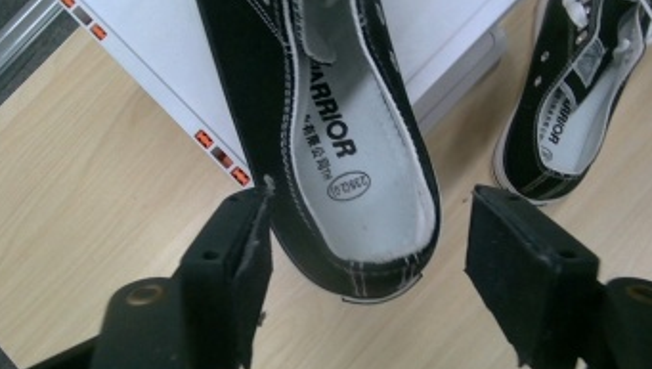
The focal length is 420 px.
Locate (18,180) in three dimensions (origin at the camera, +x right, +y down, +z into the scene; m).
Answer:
(-0.290, -0.004, 0.392)

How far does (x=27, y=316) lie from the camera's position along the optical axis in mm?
375

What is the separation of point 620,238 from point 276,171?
12.73 inches

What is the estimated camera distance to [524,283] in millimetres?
78

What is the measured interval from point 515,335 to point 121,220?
14.63 inches

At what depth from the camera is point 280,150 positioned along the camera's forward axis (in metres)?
0.158

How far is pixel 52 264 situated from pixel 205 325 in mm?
385

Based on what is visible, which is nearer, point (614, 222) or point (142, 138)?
point (614, 222)

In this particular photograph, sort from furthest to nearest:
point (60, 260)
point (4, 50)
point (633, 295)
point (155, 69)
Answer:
point (4, 50) → point (60, 260) → point (155, 69) → point (633, 295)

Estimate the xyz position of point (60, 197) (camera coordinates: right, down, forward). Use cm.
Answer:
(-24.7, 1.2, 38.6)

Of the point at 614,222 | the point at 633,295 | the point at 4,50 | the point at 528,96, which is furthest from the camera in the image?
the point at 4,50

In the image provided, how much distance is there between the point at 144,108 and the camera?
1.280 ft

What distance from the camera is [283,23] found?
0.492ft

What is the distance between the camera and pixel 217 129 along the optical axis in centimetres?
20.3

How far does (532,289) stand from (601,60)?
1.065ft

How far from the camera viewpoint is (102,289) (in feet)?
1.222

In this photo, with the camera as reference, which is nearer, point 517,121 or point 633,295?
point 633,295

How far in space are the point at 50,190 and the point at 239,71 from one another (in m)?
0.324

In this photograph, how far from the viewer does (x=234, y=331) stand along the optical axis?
7.3cm

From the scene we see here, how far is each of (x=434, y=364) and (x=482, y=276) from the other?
0.280m

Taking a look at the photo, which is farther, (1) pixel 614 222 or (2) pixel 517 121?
(1) pixel 614 222

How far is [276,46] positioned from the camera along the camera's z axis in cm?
15.3

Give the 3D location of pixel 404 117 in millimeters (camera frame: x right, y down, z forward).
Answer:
(28, -24, 148)
